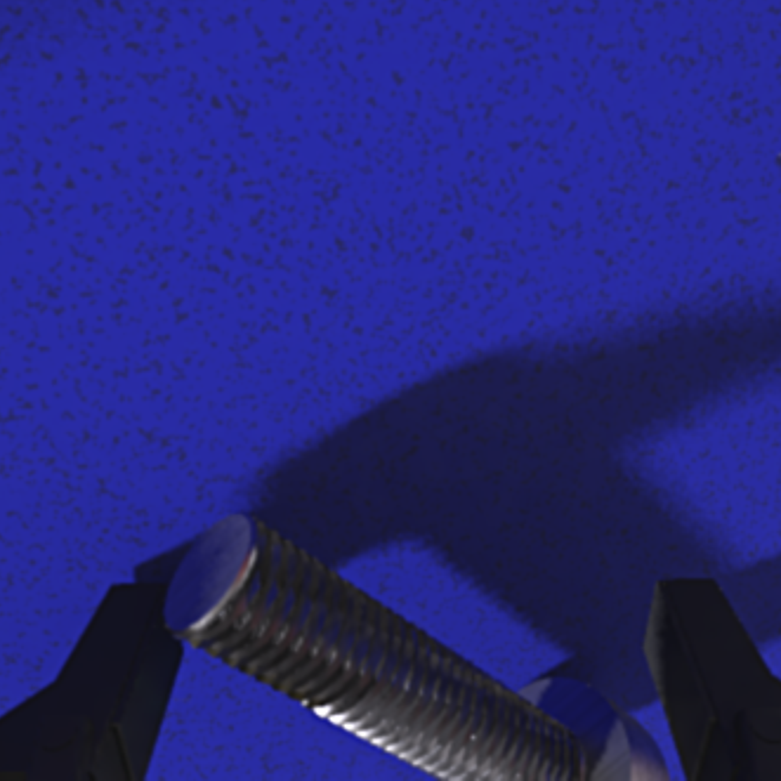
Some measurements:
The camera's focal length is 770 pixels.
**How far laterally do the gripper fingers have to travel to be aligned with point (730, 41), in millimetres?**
right 50 millimetres

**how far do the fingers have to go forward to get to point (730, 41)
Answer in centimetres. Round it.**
3 centimetres

